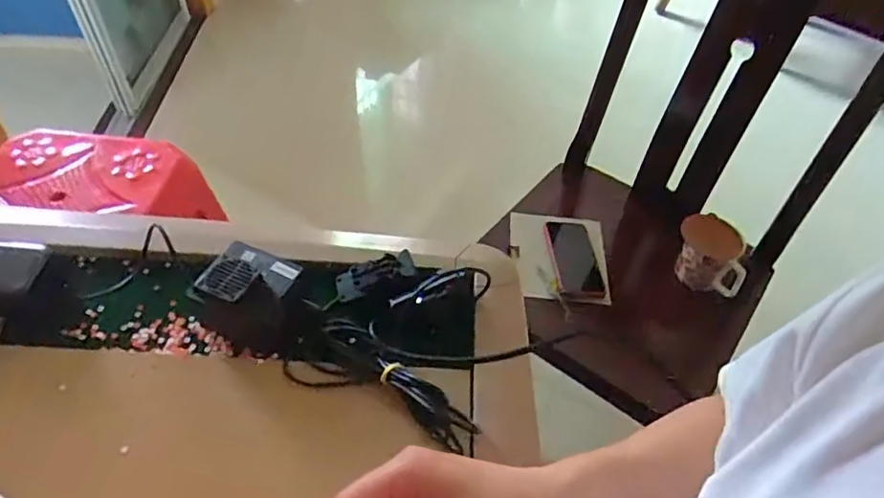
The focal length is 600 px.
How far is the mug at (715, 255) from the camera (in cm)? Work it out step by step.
Edge pixels: (710, 213), (710, 291)
Real size: about 12.9 cm
Size in pixels = 291 - 213 = 78 px
Depth = focal length * real size / size in pixels = 600 * 12.9 / 78 = 99.2 cm
